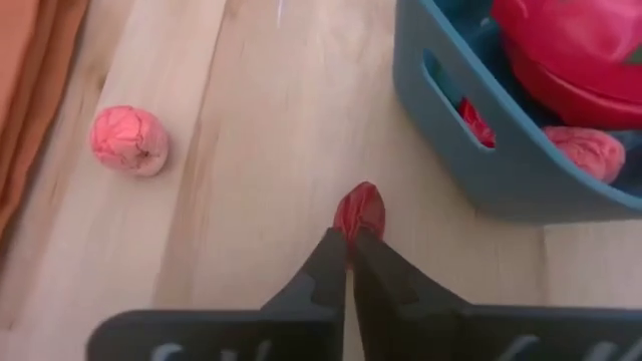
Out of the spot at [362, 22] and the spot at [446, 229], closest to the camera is the spot at [446, 229].
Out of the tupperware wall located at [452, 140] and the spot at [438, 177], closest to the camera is the tupperware wall located at [452, 140].
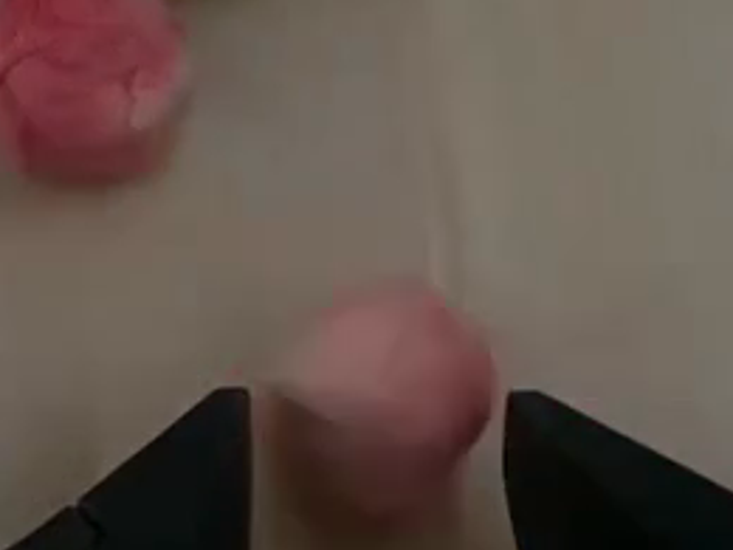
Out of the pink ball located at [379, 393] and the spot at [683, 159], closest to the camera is the pink ball located at [379, 393].
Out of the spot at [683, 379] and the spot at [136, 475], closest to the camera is the spot at [136, 475].
